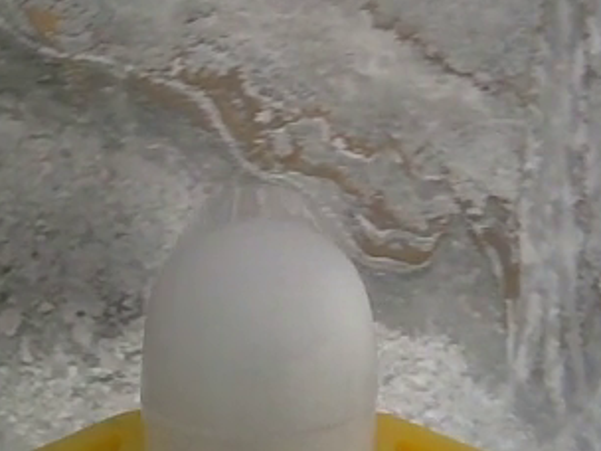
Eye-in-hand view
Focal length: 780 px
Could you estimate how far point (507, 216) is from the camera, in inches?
Around 8.6 inches.
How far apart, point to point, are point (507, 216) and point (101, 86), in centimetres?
Around 13.0 centimetres.
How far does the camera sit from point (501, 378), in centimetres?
Around 21.5 centimetres.
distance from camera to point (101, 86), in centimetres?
Around 12.6 centimetres.
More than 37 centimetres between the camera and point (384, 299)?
Nope.
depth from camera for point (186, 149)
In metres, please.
Around 0.139 metres.
